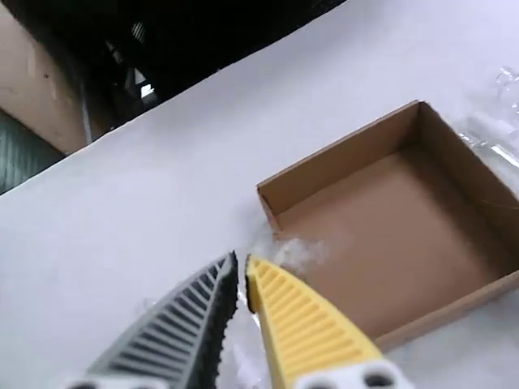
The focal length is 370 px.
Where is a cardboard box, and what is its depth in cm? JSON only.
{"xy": [344, 165], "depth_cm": 32.4}
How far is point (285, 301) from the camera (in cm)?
10.9
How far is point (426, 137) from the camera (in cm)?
31.4
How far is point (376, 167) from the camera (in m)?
0.336
